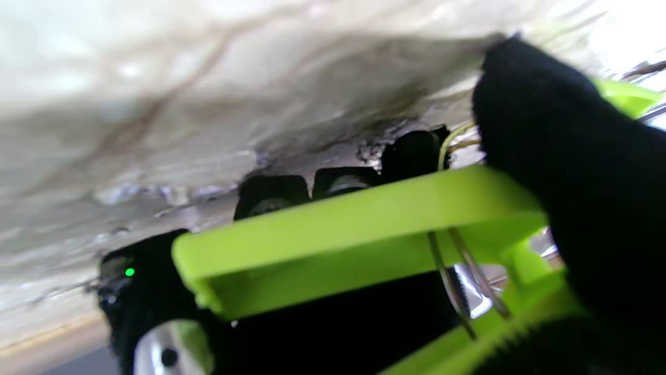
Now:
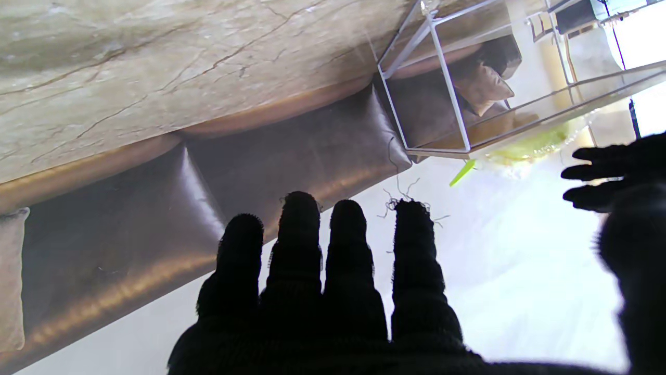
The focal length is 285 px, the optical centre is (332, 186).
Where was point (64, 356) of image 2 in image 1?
out of view
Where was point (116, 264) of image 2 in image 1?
out of view
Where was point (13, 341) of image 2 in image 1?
out of view
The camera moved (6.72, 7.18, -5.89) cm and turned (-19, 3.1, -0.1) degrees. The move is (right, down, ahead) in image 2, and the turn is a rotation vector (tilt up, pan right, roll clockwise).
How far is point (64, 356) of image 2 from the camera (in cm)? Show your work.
Same point in image 1: out of view, so can't triangulate
Depth by eye ~ 37.1 cm
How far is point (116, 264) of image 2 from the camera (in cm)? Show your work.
Same point in image 1: out of view, so can't triangulate
Depth by eye ~ 40.7 cm
